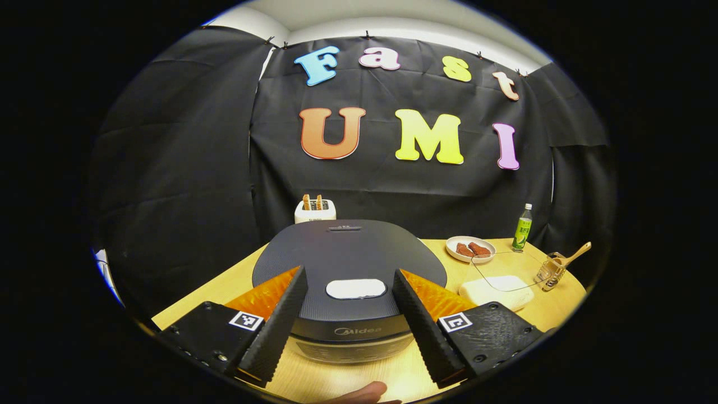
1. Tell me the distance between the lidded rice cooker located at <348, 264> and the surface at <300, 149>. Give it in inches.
29.5in
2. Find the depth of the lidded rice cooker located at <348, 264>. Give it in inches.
6.9in
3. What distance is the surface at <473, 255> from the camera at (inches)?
19.6in
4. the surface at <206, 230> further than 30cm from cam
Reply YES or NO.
YES
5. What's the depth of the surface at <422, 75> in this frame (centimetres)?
67.9cm
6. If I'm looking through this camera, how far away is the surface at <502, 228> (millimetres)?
765mm
